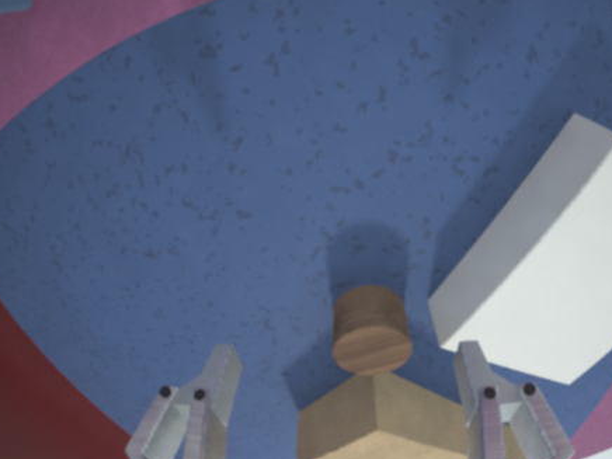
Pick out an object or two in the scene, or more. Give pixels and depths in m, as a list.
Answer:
- cylinder [371,330]: 0.158 m
- box [566,260]: 0.119 m

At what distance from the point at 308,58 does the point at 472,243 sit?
0.122 m

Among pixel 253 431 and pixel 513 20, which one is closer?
pixel 513 20

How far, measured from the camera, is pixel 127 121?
0.479ft

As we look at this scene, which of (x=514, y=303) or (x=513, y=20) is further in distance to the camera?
(x=514, y=303)

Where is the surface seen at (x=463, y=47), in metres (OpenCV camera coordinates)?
(0.060, -0.078, 0.116)

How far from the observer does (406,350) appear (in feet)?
0.537

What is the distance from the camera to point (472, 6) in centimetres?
10.6

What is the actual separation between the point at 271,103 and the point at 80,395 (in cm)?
54.2

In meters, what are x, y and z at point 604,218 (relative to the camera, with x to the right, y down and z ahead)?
(0.126, -0.011, 0.106)

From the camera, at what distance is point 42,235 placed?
18.5 centimetres

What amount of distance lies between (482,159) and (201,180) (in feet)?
0.434

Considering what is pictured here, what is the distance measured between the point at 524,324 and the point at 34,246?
314 mm

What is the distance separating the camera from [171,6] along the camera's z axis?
0.878 metres

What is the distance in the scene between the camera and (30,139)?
15.1 centimetres

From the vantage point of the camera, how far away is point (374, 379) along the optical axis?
8.17 inches

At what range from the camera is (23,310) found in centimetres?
23.1

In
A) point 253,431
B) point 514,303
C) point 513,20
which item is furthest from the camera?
point 253,431
